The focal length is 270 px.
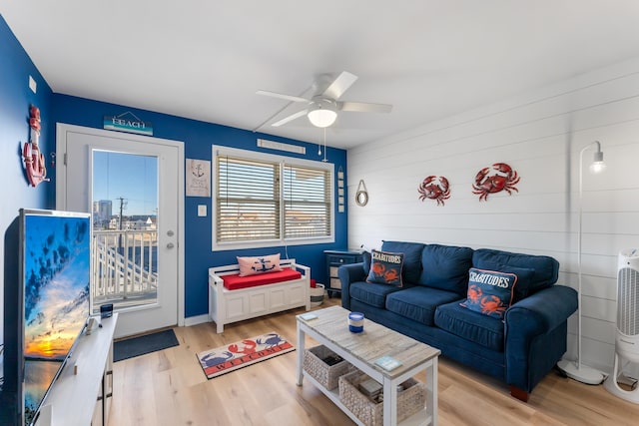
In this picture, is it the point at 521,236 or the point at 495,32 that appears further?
the point at 521,236

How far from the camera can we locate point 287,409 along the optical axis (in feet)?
6.18

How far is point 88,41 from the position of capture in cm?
191

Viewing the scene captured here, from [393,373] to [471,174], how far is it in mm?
2499

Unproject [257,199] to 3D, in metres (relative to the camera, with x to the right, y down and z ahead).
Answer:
(-0.89, -0.20, 3.90)

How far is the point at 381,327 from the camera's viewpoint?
2.04 meters

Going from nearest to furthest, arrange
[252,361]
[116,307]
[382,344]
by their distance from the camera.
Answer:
[382,344] → [252,361] → [116,307]

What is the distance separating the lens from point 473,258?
2832 mm

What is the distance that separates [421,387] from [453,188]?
2328mm

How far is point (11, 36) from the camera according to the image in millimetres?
1777

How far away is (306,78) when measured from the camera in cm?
240

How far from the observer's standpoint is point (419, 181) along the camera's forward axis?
12.1ft

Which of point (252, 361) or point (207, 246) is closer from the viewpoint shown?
point (252, 361)

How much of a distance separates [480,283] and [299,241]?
2586 mm

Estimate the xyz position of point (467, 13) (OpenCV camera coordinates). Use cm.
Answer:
(90, -121, 167)

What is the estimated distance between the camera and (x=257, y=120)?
339 cm

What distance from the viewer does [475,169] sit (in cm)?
309

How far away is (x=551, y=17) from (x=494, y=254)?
1.94m

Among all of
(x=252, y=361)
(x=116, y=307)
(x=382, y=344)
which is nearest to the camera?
(x=382, y=344)

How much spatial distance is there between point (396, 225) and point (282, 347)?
2267mm

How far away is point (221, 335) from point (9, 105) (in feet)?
8.35

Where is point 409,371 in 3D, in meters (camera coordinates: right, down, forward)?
(0.50, 0.88, 1.52)
